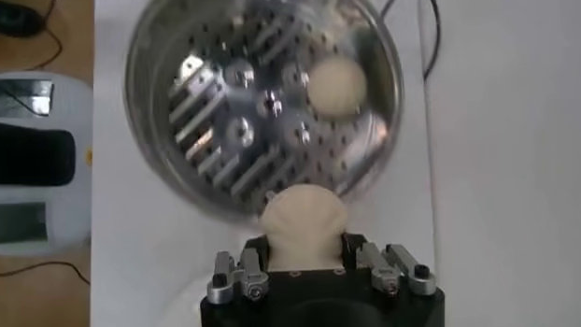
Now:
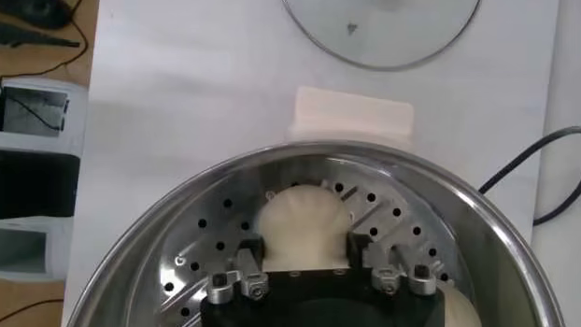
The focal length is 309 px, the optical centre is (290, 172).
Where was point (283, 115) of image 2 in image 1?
hidden
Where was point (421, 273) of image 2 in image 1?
on the gripper
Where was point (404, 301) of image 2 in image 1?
on the gripper
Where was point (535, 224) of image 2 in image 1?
[425, 79]
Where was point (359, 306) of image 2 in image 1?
on the gripper
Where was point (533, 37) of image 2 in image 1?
out of view
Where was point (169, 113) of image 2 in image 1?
hidden
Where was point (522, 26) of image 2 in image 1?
out of view
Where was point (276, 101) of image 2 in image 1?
hidden
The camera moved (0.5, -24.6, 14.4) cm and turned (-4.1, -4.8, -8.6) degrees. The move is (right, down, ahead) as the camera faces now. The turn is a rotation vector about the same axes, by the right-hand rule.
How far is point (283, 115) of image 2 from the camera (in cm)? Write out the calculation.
Same point in image 1: hidden, so can't triangulate
Estimated depth ≈ 37.2 cm
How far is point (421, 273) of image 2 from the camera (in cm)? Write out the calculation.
Same point in image 1: it moves with the camera, so can't triangulate
Estimated depth ≈ 15.4 cm
